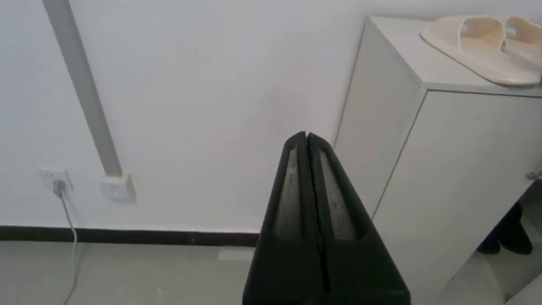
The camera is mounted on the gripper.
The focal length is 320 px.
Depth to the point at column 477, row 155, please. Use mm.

476 millimeters.

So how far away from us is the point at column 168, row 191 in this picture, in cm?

89.0 centimeters.

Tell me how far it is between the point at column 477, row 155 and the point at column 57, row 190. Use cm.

98.0 centimeters.

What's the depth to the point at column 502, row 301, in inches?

33.1 inches.

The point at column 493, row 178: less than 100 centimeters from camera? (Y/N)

Y.

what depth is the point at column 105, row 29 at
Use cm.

62.7 centimeters.

